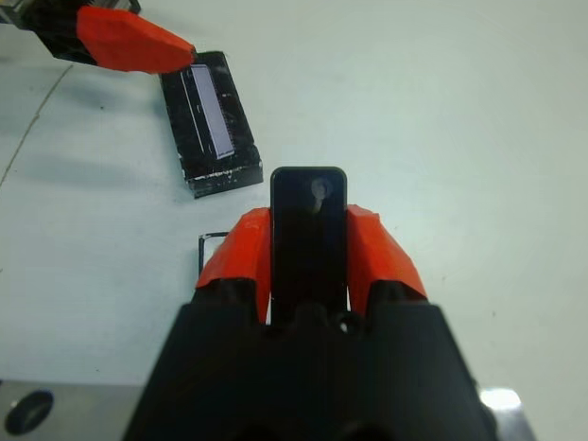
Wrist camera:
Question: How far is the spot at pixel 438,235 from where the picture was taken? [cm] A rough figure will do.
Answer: I'd estimate 22 cm.

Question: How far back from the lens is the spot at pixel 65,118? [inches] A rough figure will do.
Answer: Somewhere near 9 in.

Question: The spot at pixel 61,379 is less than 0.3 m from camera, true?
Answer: yes

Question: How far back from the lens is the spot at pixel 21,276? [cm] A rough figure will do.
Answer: It's roughly 18 cm from the lens.

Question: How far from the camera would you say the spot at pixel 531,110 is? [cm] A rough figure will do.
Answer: The depth is 28 cm.

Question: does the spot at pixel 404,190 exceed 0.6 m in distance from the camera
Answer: no

